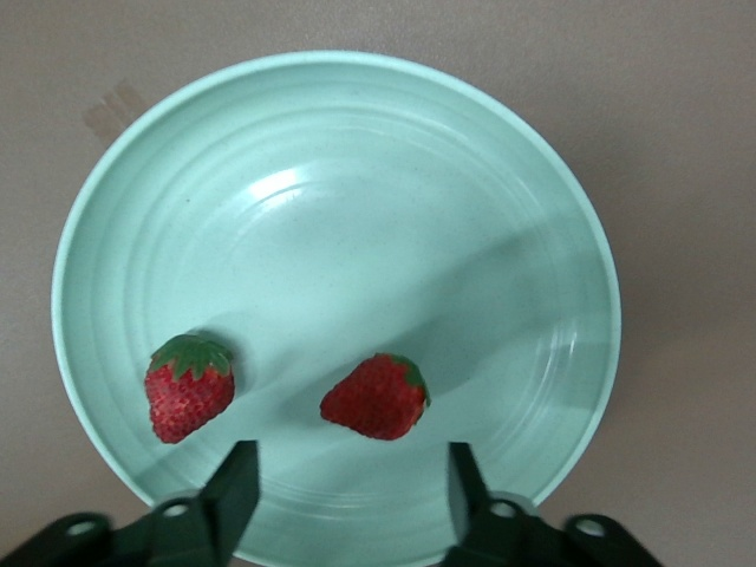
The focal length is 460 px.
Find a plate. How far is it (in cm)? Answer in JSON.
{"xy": [354, 201], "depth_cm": 16.6}
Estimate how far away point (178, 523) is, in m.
0.106
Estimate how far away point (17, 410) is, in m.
0.198
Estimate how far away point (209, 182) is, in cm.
16.3
